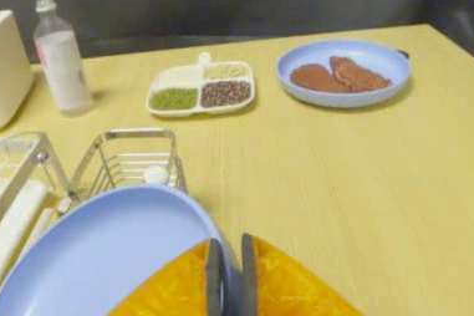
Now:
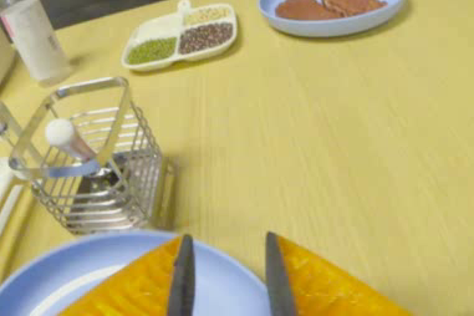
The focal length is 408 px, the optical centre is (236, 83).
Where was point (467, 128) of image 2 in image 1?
[447, 198]
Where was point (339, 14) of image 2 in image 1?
[347, 87]
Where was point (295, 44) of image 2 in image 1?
[306, 110]
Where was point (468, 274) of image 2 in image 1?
[436, 314]
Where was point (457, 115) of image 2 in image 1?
[440, 186]
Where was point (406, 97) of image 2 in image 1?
[399, 167]
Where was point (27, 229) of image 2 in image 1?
hidden
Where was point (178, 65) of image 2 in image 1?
[199, 116]
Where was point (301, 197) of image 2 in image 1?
[305, 244]
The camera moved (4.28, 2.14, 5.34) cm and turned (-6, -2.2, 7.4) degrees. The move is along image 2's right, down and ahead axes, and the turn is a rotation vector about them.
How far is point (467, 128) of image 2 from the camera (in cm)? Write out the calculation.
In image 1: (447, 198)
Lens distortion: too large to triangulate
Depth by eye ≈ 29.0 cm
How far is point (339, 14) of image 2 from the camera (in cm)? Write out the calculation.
In image 1: (347, 87)
Lens distortion: too large to triangulate
Depth by eye ≈ 46.4 cm
